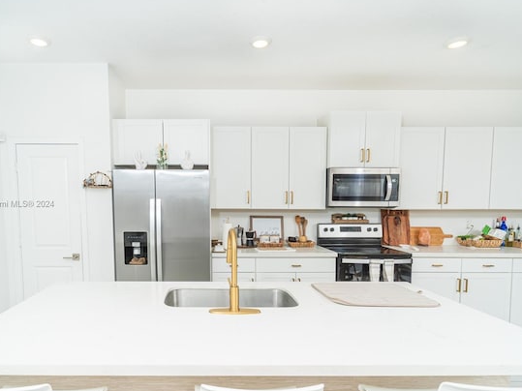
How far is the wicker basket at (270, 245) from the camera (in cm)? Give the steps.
Edge pixels: (257, 244), (283, 244)
Real span ≈ 29.9 cm
Span in pixels = 283 - 257 = 26 px
Focal length ≈ 300 px
Depth = focal length × real span / span in pixels = 300 × 29.9 / 26 = 345.0 cm
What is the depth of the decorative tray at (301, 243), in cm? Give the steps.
Edge pixels: (287, 244), (315, 244)
Real span ≈ 31.3 cm
Span in pixels = 315 - 287 = 28 px
Depth = focal length × real span / span in pixels = 300 × 31.3 / 28 = 335.4 cm
